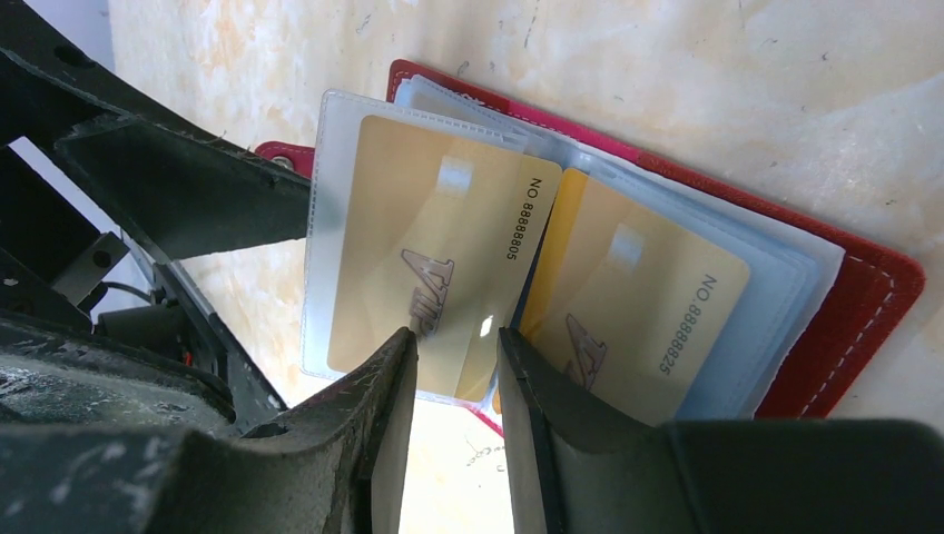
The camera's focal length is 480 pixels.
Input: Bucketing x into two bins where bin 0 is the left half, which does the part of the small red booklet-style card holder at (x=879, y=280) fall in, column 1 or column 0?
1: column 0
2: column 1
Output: 2: column 1
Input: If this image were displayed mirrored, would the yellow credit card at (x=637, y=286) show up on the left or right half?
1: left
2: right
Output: 1: left
